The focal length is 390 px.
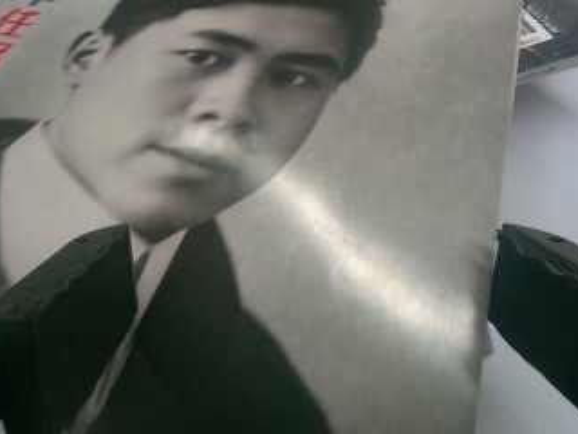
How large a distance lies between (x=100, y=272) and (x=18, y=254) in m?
0.044

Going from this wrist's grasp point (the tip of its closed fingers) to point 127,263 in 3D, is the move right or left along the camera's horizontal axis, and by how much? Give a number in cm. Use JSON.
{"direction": "left", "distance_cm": 4.1}

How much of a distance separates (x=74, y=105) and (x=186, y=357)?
0.316ft

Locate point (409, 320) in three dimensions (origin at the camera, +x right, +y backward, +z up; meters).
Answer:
(0.025, -0.084, -0.022)

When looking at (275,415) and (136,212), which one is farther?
(136,212)

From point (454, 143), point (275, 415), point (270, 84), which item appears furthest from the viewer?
point (270, 84)

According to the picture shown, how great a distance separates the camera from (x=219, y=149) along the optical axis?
10.9cm

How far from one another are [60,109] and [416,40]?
0.391 ft

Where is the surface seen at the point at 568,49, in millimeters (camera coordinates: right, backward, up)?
(92, -131, 55)

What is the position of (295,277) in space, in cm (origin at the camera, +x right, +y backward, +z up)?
(0.1, -9.0, -1.4)

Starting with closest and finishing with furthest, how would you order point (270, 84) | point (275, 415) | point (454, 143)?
point (275, 415)
point (454, 143)
point (270, 84)

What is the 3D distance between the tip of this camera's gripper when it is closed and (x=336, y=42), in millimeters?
65

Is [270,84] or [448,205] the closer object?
[448,205]

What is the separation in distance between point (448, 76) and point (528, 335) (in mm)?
71

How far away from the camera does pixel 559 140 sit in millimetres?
154

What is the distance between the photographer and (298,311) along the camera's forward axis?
0.286 feet

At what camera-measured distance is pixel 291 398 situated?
8.0 cm

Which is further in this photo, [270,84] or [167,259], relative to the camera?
[270,84]

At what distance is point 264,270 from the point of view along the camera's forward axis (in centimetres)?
9.2

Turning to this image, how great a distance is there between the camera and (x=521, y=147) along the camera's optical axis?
0.503ft

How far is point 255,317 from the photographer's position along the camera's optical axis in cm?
8.8

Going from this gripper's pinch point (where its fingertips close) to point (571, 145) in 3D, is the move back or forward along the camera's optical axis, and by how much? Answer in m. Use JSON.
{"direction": "forward", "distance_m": 0.039}

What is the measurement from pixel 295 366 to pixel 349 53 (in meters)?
0.094

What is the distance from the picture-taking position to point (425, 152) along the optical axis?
0.100 metres

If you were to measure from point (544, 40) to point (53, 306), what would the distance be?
16.0 centimetres

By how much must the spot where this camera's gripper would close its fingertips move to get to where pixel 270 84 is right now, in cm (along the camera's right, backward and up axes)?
(-1.1, -0.9, 4.7)

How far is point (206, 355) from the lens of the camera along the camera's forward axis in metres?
0.085
